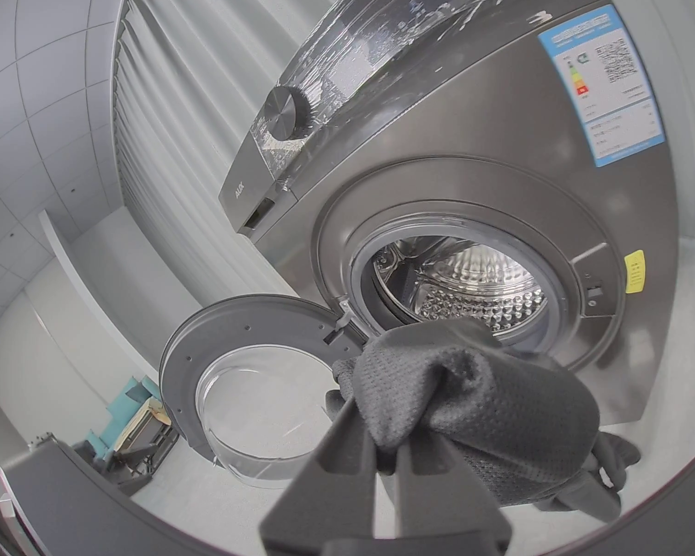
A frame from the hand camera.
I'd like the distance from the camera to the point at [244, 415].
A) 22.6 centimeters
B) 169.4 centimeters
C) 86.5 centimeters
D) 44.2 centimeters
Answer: D)
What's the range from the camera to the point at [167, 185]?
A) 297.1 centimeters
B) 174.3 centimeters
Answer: B)
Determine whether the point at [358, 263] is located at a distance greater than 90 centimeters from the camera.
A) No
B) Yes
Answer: A)
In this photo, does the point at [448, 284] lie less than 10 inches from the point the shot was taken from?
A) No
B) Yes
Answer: A)
